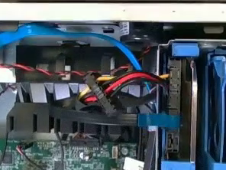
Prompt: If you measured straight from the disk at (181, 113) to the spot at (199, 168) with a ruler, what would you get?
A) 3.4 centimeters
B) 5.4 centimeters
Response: B

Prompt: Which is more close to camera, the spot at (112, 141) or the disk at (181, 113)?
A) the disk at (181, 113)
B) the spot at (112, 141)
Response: A

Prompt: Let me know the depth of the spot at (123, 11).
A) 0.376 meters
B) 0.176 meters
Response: B

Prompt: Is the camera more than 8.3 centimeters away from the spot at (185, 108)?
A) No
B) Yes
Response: B

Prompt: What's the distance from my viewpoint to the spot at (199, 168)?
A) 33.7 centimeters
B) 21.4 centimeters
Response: B

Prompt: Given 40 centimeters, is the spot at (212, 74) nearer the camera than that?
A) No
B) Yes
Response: B

